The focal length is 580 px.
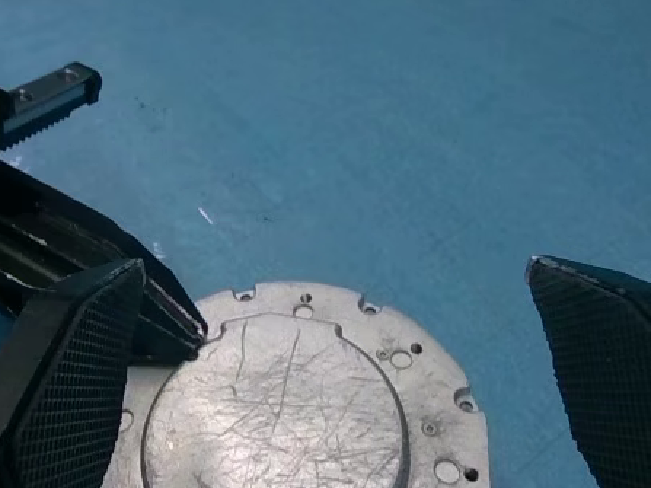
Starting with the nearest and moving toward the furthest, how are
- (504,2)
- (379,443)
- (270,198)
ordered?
(379,443) < (270,198) < (504,2)

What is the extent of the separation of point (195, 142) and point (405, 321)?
0.165 metres

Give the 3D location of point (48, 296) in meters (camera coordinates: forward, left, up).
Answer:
(0.078, 0.039, -0.007)

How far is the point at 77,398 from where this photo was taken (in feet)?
0.238

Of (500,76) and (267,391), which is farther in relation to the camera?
(500,76)

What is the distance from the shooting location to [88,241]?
137mm

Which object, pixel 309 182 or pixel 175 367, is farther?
pixel 309 182

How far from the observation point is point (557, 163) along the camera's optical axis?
0.265m

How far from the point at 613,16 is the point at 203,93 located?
0.835 ft

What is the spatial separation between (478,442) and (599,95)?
0.238 metres

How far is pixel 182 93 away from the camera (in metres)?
0.296

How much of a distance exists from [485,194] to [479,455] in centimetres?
14.7

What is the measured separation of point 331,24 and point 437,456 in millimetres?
286

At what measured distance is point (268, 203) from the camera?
24.5 centimetres

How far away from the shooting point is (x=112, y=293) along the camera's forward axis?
0.281 ft

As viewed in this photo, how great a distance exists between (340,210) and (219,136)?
75 millimetres

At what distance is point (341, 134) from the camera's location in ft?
0.903

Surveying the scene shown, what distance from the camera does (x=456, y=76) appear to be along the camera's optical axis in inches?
12.20

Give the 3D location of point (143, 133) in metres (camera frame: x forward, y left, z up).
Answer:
(0.275, 0.090, 0.055)

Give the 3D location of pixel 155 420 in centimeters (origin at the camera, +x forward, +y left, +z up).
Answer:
(12.2, 3.7, -3.8)

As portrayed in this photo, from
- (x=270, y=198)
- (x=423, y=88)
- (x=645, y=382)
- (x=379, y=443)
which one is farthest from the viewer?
(x=423, y=88)

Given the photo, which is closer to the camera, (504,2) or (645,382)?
(645,382)

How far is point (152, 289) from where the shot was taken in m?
0.134
